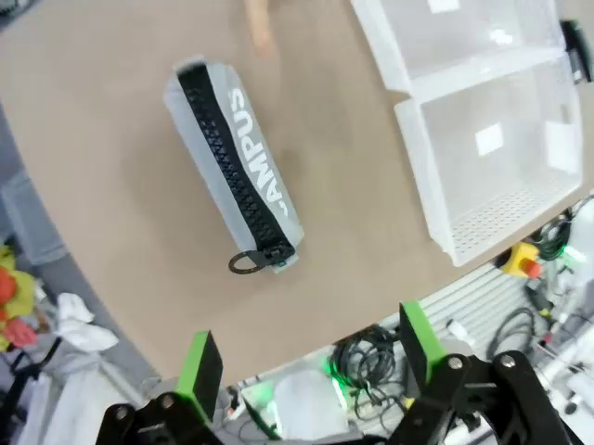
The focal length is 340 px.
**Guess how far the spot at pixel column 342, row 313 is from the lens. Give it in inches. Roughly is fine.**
Approximately 18 inches.

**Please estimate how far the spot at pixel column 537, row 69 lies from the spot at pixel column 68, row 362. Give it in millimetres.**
Approximately 2057 millimetres.

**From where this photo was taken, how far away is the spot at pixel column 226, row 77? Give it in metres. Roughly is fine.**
I'd estimate 0.28 metres.

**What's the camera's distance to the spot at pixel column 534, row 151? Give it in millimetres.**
Maybe 442 millimetres.

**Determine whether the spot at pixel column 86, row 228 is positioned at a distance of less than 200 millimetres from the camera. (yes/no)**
No

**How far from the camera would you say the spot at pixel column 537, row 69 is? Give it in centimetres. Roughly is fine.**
Close to 38 centimetres.

